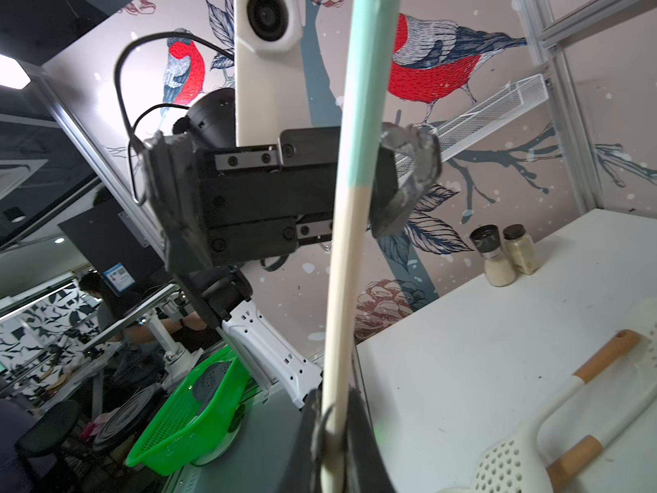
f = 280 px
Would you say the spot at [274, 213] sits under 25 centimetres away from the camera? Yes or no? yes
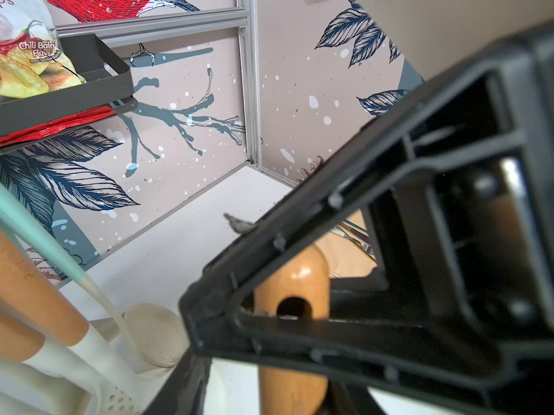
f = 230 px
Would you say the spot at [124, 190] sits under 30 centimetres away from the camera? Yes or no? no
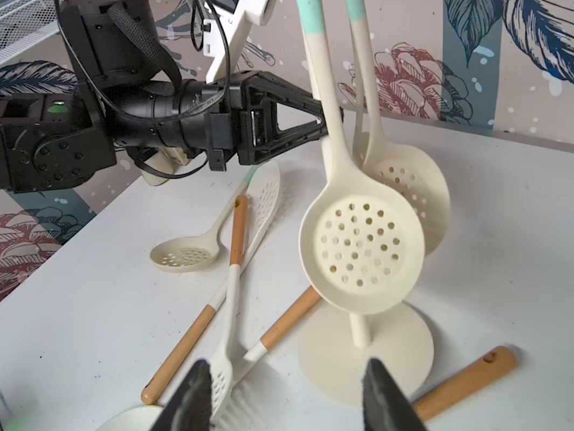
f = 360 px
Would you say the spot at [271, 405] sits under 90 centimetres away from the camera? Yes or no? yes
